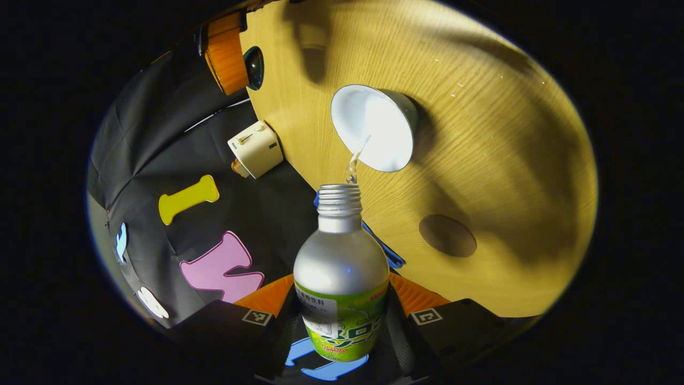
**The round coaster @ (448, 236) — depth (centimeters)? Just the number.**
22.5

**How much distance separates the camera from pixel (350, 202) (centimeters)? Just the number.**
9.2

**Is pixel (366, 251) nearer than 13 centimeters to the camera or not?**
yep

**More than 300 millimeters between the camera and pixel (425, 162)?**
nope

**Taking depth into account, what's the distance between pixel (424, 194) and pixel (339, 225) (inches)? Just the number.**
6.6

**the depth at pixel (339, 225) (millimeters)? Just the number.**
91

